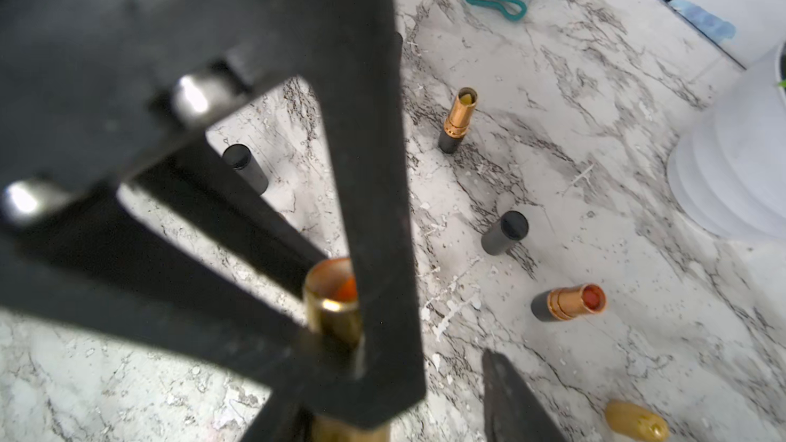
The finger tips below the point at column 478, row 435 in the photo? No.
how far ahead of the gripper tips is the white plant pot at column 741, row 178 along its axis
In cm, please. Approximately 15 cm.
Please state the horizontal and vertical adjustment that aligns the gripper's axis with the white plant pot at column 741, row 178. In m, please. Right 0.23 m, down 0.02 m.
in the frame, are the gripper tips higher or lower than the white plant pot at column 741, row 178 Lower.
